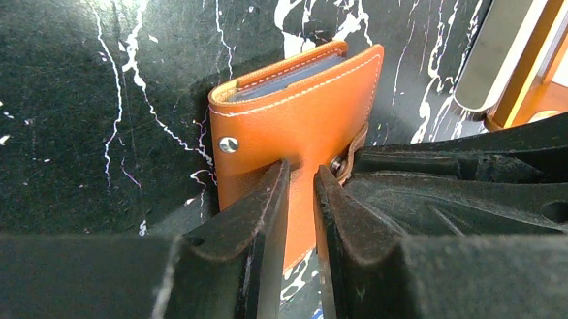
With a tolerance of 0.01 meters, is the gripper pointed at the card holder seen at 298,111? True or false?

false

